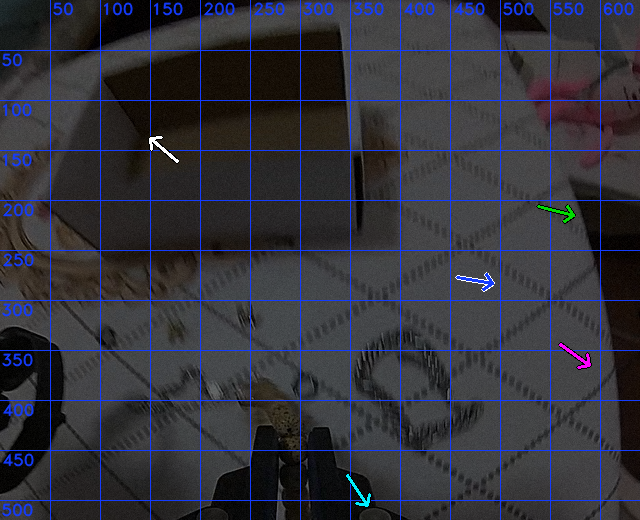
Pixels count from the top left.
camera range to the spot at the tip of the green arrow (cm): 22.9
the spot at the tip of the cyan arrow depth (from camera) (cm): 7.5
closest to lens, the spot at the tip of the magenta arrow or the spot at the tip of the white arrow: spot at the tip of the magenta arrow
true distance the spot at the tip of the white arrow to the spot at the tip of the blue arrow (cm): 26.6
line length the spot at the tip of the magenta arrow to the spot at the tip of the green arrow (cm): 9.8
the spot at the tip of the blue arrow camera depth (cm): 21.4
